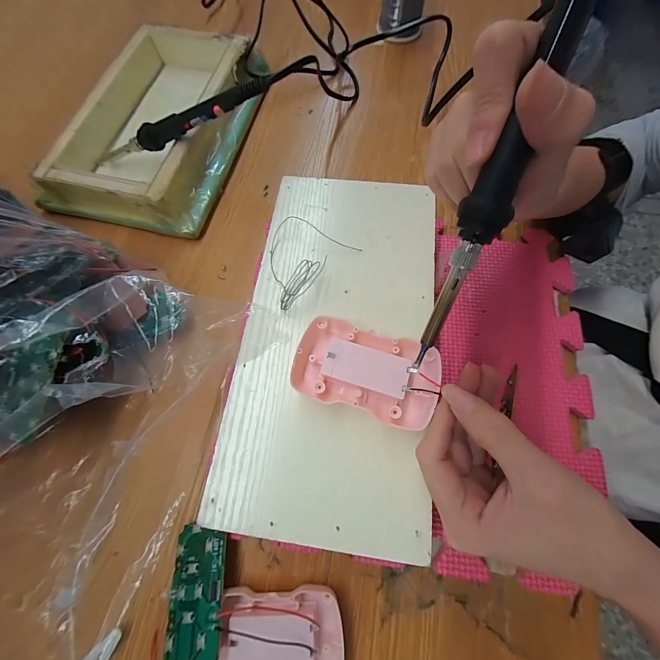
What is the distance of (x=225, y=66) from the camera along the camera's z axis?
12.31 inches

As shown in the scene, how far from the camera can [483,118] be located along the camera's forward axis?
0.118 metres

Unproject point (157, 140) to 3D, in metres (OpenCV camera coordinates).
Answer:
(-0.169, -0.186, 0.276)

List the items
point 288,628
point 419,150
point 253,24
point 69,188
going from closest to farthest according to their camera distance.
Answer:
point 288,628 < point 69,188 < point 419,150 < point 253,24

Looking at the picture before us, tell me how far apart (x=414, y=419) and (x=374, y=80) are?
0.414 metres

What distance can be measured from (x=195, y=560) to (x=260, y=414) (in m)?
0.112

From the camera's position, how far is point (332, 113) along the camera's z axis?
34.5 centimetres

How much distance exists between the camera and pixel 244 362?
0.641ft

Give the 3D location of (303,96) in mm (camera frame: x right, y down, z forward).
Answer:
(-34, -292, 352)

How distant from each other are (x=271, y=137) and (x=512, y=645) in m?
0.494

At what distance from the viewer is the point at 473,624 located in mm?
186

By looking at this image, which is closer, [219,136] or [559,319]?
[559,319]

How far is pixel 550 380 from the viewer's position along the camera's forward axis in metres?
0.227

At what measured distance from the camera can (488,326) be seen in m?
0.244

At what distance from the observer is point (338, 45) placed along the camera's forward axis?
1.312ft

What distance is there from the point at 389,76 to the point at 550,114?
1.182 ft

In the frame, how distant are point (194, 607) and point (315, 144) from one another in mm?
426

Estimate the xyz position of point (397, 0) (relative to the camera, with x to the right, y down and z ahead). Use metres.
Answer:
(0.085, -0.415, 0.355)

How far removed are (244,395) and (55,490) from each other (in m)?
0.148

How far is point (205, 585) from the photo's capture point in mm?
183

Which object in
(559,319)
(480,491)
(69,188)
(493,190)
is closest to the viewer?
(493,190)

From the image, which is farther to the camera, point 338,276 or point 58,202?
point 58,202

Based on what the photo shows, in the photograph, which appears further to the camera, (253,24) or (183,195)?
(253,24)
